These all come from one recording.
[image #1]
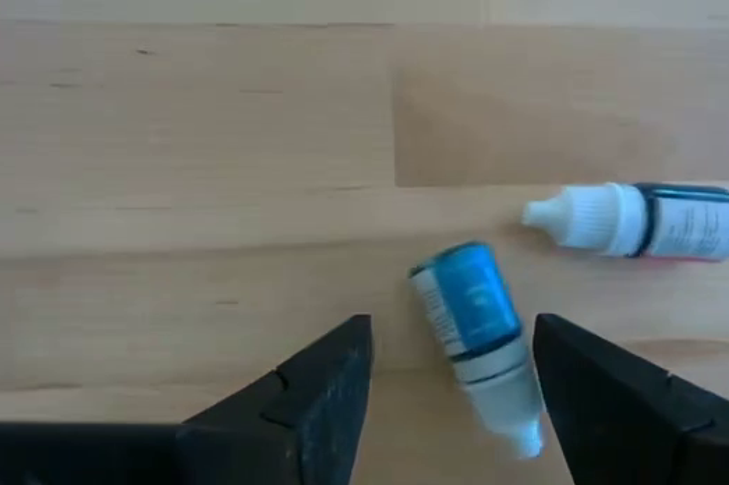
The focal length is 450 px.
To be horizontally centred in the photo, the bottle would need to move left.
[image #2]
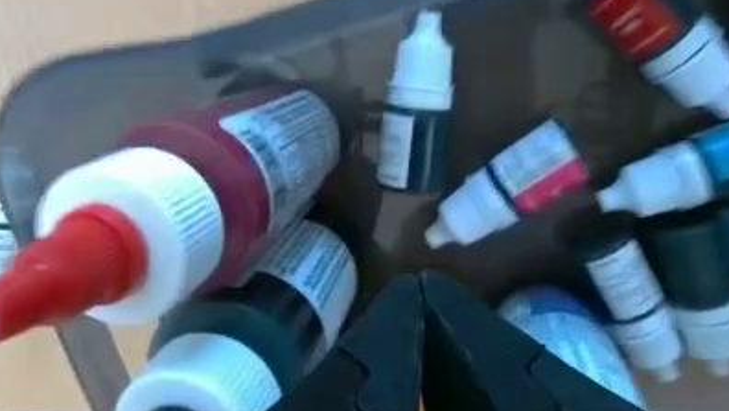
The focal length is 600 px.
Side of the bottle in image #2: left.
